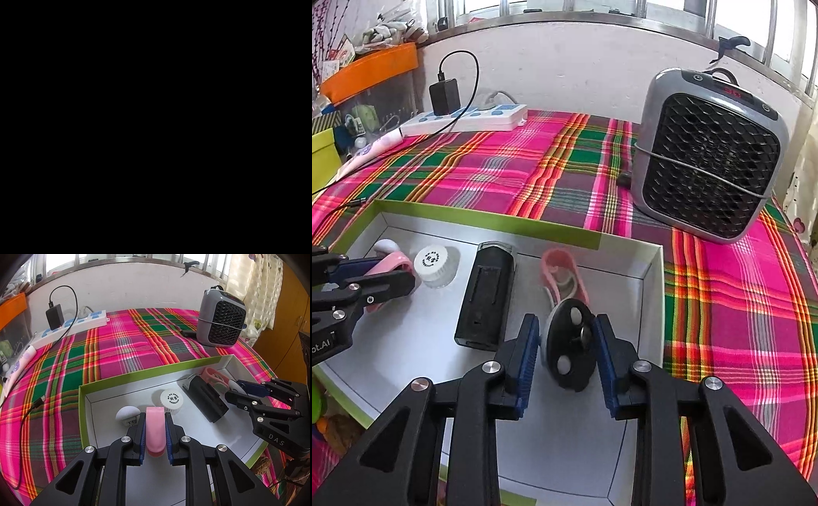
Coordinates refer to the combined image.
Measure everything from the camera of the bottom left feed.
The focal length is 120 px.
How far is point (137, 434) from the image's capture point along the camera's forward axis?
0.273 feet

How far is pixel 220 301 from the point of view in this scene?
0.498 ft

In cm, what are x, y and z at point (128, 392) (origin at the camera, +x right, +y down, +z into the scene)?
(-3.3, 0.9, 14.5)

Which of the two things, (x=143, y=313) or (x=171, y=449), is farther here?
(x=143, y=313)

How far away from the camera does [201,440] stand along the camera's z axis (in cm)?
11.9

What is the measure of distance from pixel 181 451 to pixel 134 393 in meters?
0.094

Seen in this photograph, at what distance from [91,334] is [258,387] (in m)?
0.337

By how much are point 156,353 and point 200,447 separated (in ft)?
0.546

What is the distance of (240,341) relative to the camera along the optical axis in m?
0.307

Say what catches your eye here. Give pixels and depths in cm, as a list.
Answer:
- pink clip (155,428): 9.8 cm
- green-rimmed box (135,375): 12.8 cm

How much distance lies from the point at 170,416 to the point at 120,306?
46.4 cm

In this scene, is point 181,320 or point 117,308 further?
point 117,308

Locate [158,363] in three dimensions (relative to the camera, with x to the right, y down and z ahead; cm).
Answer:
(0.5, -3.5, 18.7)

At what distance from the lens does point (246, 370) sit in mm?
155

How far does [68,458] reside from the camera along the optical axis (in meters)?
0.088

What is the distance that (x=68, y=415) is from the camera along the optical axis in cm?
11.9

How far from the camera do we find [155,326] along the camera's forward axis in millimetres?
275

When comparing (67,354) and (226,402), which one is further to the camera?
(67,354)
